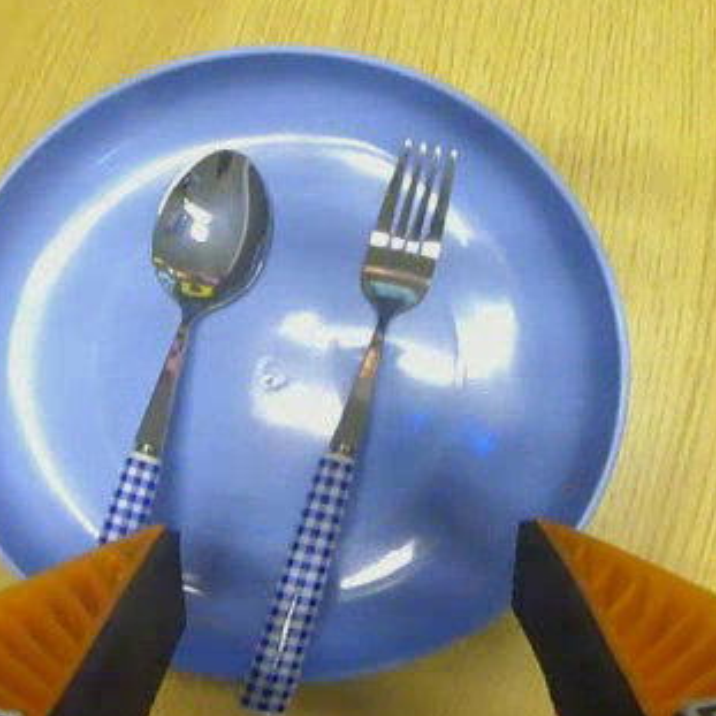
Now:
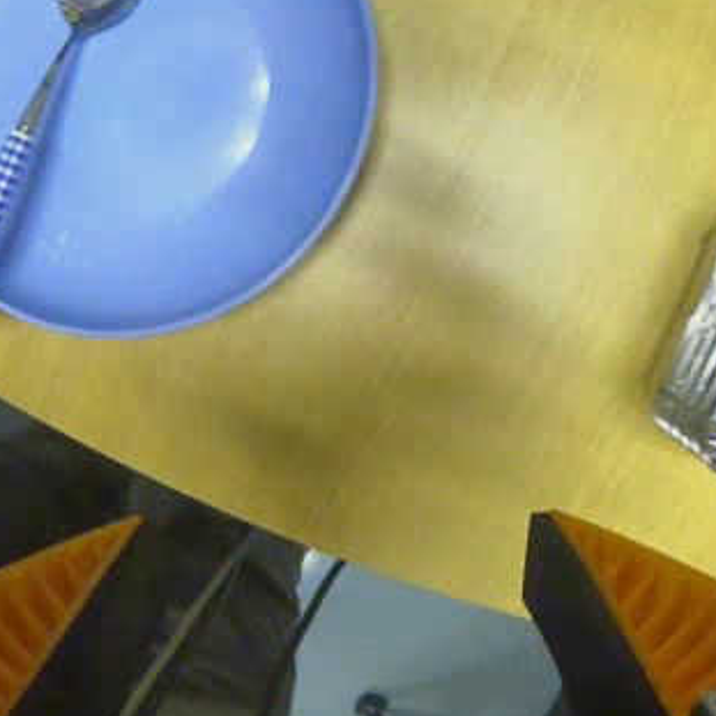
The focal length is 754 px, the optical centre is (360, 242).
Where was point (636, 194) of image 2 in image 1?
out of view
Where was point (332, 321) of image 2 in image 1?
hidden
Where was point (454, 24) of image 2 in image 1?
[650, 218]
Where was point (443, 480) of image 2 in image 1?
out of view
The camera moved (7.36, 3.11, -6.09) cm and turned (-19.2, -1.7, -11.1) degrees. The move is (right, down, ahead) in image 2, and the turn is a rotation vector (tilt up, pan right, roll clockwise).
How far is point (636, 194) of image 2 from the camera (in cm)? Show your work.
Same point in image 1: out of view, so can't triangulate
Depth by eye: about 28.1 cm
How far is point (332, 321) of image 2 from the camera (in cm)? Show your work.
Same point in image 1: hidden, so can't triangulate
Depth by eye: about 28.7 cm
